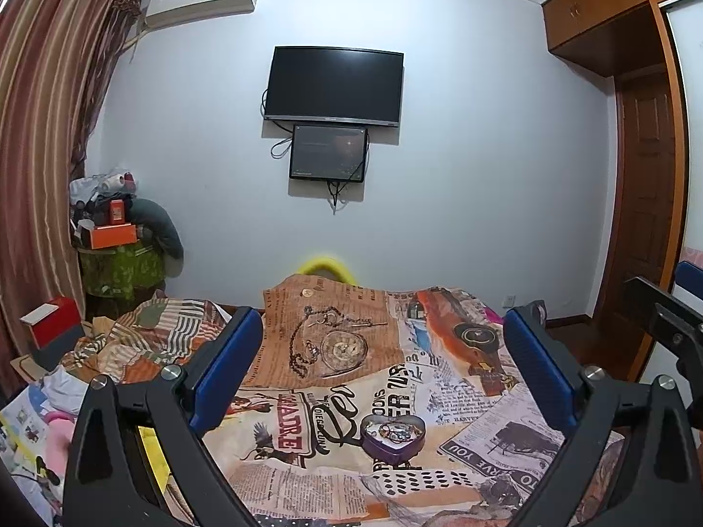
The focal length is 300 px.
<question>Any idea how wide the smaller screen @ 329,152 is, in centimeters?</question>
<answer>roughly 39 cm</answer>
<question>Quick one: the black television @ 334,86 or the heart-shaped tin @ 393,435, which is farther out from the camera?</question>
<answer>the black television</answer>
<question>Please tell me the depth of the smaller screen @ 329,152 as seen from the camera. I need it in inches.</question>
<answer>roughly 59 in</answer>
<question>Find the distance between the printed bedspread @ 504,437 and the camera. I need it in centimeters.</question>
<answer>roughly 37 cm</answer>
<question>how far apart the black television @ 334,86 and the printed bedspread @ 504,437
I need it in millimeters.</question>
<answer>roughly 1612 mm</answer>
